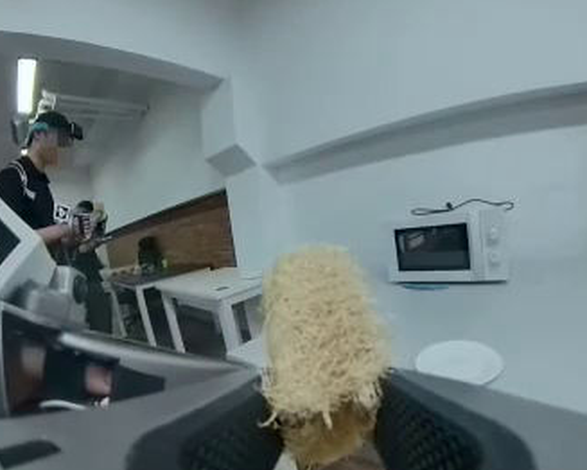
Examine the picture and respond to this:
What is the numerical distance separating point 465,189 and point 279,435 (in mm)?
1404

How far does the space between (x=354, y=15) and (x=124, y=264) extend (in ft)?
16.142

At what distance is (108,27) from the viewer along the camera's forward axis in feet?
3.911

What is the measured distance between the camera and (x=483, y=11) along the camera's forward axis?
861mm

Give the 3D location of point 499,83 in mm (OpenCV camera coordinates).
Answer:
(883, -675, 890)

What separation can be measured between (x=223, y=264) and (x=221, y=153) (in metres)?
1.155

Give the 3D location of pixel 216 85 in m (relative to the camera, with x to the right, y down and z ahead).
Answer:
(-0.591, -1.110, 1.856)

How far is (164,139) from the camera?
2.921 m

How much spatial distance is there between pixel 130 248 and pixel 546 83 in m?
5.163

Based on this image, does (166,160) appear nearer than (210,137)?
No

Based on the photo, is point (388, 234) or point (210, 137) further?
point (210, 137)

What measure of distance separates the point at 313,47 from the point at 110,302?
282.3 cm

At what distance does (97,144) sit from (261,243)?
4582 mm

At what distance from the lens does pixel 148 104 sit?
3183 mm

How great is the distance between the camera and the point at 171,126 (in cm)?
279.7

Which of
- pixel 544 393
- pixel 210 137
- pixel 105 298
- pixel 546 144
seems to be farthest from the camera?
pixel 105 298

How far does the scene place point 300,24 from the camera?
60.25 inches

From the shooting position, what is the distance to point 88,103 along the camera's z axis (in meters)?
2.755

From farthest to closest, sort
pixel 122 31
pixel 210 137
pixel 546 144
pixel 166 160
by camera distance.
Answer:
1. pixel 166 160
2. pixel 210 137
3. pixel 122 31
4. pixel 546 144

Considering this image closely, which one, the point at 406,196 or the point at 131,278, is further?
the point at 131,278

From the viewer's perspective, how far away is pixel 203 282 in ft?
5.489

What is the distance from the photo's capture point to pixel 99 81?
290.1 cm

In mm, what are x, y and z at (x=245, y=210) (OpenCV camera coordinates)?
(-355, -177, 1969)
